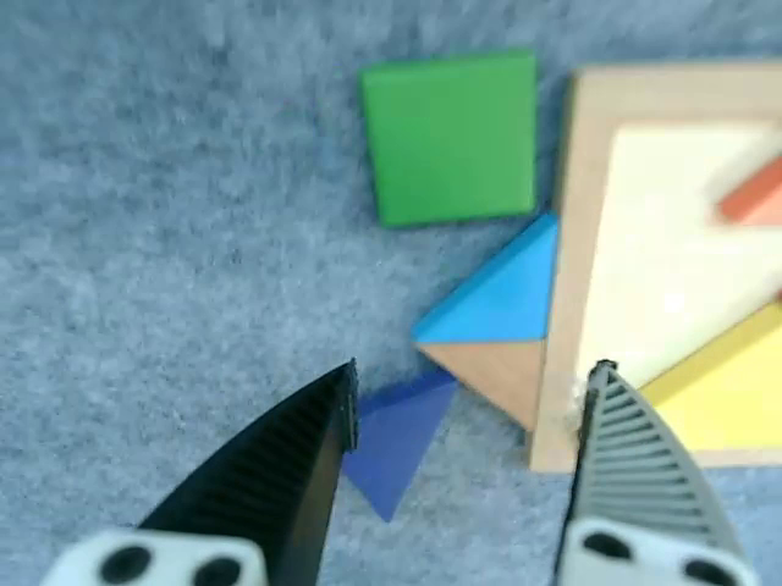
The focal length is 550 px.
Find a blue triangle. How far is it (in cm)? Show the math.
Location: (501, 304)
Endpoints: (479, 270), (538, 339)
Apparent span = √((538 − 479)² + (339 − 270)²) = 91 px
Physical span ≈ 2.4 cm
Depth = focal length × physical span / apparent span = 550 × 2.4 / 91 = 14.5 cm
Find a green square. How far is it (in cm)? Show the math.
Location: (449, 122)
Endpoints: (369, 147), (533, 131)
Apparent span = √((533 − 369)² + (147 − 131)²) = 165 px
Physical span ≈ 3.4 cm
Depth = focal length × physical span / apparent span = 550 × 3.4 / 165 = 11.3 cm
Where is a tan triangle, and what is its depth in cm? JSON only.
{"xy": [504, 371], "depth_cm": 14.8}
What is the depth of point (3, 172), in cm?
12.7
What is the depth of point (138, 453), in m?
0.175
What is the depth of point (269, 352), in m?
0.154
